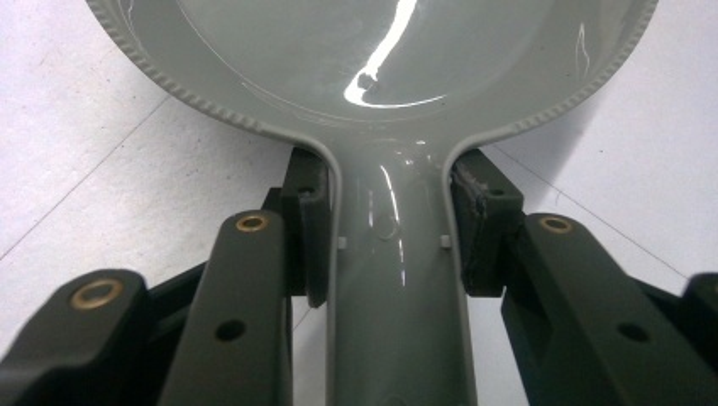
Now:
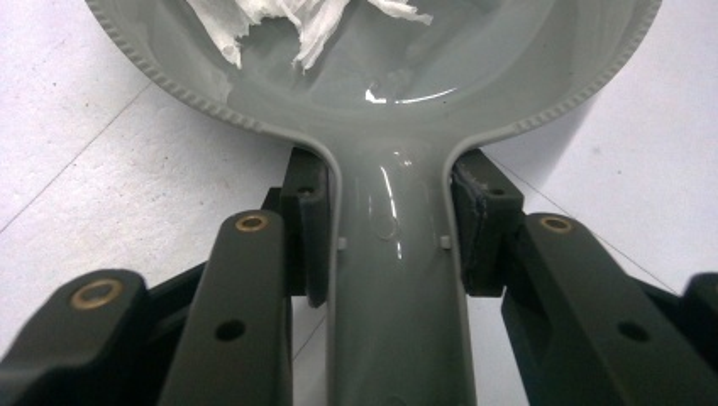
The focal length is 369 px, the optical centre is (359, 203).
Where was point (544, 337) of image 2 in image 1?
on the gripper
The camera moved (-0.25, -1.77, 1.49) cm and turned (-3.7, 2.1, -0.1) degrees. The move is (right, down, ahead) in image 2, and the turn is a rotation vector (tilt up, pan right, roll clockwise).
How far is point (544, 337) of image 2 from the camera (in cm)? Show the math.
Same point in image 1: it moves with the camera, so can't triangulate
Depth ≈ 6.5 cm
